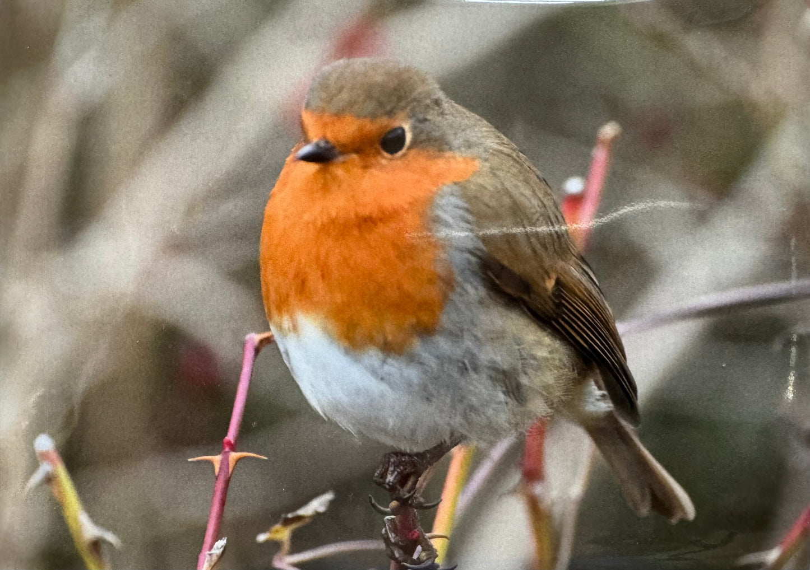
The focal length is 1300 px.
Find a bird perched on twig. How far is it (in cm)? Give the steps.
Pixel: (438, 285)
Edge pixels: (302, 113), (675, 521)
Span in the image = sqrt((675 - 302)^2 + (521 - 113)^2) = 553 px
Real span ≈ 12.3 cm
Depth = focal length * real span / span in the image = 1300 * 12.3 / 553 = 28.9 cm
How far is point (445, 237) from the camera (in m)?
0.28
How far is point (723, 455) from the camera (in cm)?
32.1
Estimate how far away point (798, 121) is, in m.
0.30
